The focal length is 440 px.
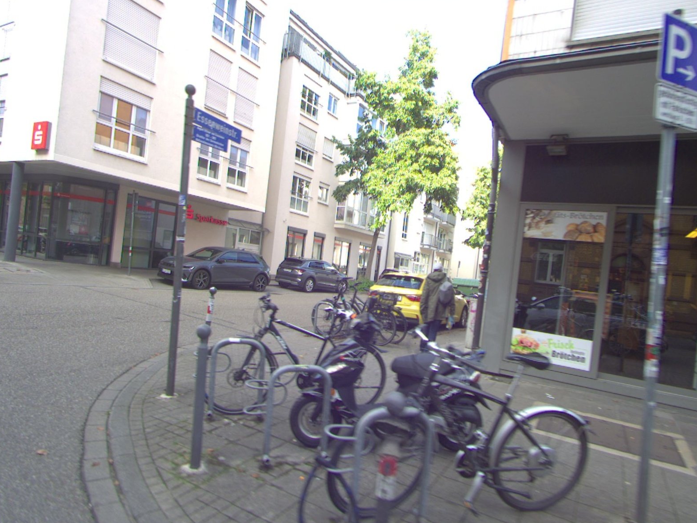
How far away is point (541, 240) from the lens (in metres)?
6.48

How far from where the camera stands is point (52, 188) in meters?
17.0

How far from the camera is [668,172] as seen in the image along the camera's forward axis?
9.14 ft

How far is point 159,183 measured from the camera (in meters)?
16.4

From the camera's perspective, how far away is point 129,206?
18149 mm

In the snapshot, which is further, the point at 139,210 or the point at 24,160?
the point at 139,210

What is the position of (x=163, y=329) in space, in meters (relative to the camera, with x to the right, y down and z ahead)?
(-3.21, 1.13, 7.69)

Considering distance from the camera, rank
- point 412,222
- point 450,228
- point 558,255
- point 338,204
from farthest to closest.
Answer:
point 450,228
point 412,222
point 338,204
point 558,255

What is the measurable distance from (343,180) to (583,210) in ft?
80.1

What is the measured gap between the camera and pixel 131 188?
18045 millimetres

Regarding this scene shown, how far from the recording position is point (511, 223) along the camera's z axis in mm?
6477

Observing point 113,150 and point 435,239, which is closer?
point 113,150

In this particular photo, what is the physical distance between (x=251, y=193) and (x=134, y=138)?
16.8 feet

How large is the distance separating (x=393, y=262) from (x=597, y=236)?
3088 centimetres

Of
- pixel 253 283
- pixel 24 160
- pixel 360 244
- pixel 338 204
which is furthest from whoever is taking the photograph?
pixel 360 244

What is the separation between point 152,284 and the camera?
15.5 meters

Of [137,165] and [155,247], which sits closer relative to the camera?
[137,165]

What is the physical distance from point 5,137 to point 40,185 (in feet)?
11.2

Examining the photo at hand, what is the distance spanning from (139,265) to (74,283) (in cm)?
641

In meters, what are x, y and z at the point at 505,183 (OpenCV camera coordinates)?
(2.37, -1.13, 6.58)

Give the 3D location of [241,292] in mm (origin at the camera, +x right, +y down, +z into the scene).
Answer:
(-4205, 1182, 17289)

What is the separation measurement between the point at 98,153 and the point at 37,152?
1630 mm

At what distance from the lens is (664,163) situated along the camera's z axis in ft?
9.04
